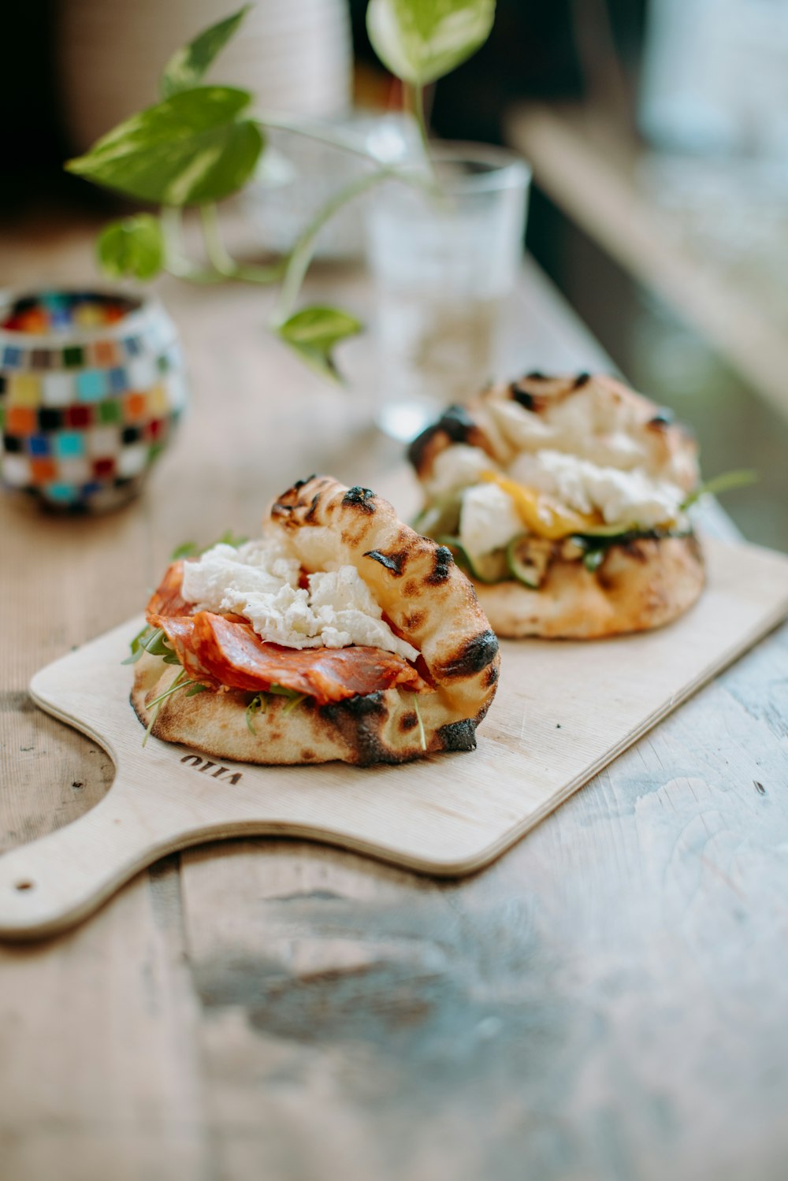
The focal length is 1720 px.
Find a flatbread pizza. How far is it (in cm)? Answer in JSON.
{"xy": [318, 639], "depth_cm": 54.1}
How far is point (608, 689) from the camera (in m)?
0.587
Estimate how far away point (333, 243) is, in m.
1.082
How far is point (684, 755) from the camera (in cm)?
55.9
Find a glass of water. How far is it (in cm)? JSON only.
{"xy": [443, 278], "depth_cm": 79.8}
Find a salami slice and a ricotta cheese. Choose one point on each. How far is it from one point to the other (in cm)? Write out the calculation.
Salami slice: pixel (279, 662), depth: about 53.0 cm
Ricotta cheese: pixel (290, 601), depth: about 55.0 cm
Offset across the image: about 1.9 cm
Depth offset = 55.0 - 53.0 = 2.0 cm
Straight-line distance = sqrt(offset across the image^2 + depth offset^2) = sqrt(1.9^2 + 2.0^2) = 2.8 cm
